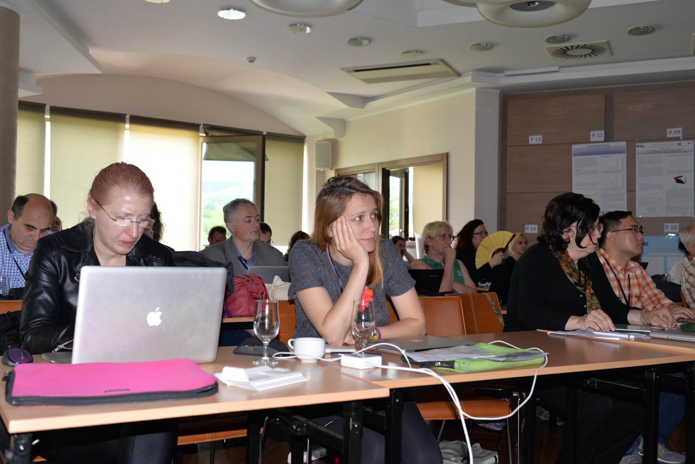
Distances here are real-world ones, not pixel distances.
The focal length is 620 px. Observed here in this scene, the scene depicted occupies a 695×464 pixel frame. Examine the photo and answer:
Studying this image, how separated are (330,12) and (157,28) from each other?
1.92 meters

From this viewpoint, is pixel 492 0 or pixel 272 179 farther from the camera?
pixel 272 179

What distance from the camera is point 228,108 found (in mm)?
9064

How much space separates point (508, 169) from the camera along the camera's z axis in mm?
7253

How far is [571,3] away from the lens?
4.46 metres

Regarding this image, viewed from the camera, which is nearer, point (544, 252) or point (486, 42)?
point (544, 252)

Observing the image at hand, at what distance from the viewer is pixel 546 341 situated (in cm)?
225

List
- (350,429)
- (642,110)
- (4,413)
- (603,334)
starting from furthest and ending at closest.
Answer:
(642,110) → (603,334) → (350,429) → (4,413)

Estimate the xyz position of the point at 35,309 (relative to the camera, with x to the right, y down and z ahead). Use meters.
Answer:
(-0.93, 0.23, 1.84)

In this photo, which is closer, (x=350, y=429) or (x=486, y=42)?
(x=350, y=429)

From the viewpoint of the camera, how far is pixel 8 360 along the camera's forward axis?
154cm

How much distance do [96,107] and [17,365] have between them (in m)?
7.31

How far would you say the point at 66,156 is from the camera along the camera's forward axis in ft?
25.7

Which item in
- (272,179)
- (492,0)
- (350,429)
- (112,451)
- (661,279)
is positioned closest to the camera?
(350,429)

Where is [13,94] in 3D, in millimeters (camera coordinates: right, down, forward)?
(-2651, -1091, 4899)

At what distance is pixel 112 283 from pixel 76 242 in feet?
2.40

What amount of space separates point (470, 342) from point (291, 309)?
913mm

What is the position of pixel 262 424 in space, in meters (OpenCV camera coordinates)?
(-0.30, 0.67, 2.14)

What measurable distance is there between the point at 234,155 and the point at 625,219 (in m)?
6.57

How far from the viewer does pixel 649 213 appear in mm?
6620

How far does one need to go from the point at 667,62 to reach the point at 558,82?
107 cm

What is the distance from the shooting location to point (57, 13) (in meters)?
5.37

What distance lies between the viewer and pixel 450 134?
7330mm
